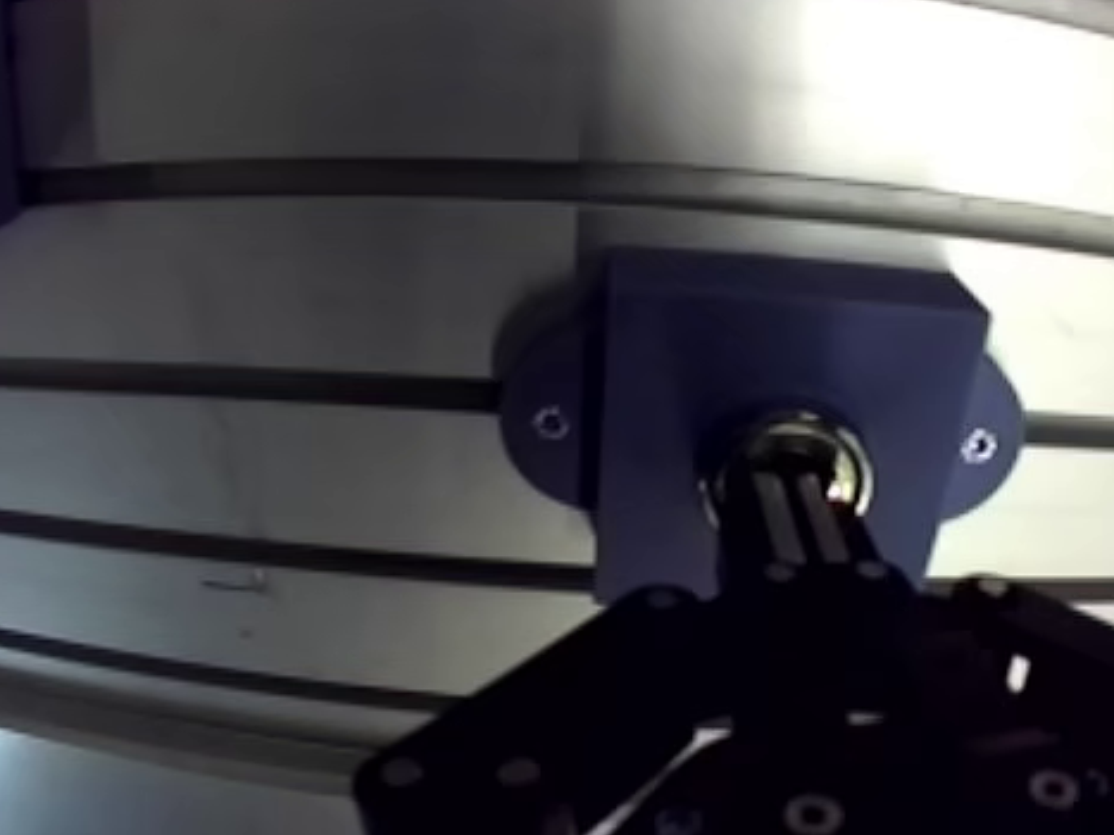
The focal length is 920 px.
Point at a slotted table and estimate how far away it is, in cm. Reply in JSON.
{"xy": [284, 467], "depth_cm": 21.5}
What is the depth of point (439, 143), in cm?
17.7
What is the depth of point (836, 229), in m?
0.185
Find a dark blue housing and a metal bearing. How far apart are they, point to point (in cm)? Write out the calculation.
Dark blue housing: at (784, 346), depth ≈ 17.0 cm
Metal bearing: at (836, 438), depth ≈ 17.5 cm
Gap in the image plane ≈ 2.1 cm
Depth gap = 17.5 - 17.0 = 0.5 cm
Distance = √(gap in the image plane² + depth gap²) = √(2.1² + 0.5²) = 2.2 cm
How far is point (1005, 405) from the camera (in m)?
0.194
